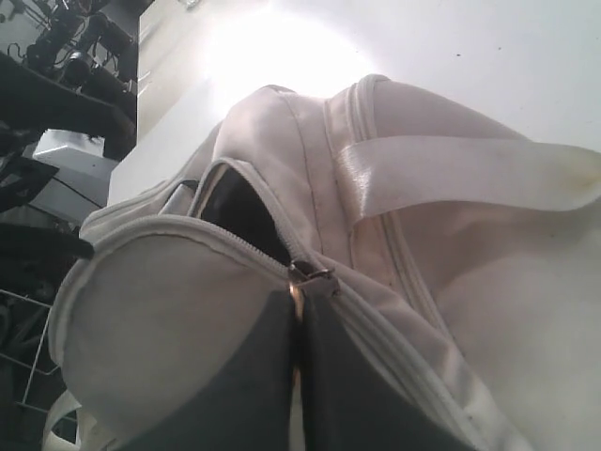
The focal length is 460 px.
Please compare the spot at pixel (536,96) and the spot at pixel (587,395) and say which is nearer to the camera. The spot at pixel (587,395).
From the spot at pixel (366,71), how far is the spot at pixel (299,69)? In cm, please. 16cm.
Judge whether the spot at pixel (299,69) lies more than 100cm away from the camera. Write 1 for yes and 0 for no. 0
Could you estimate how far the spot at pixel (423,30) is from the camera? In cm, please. 48cm.
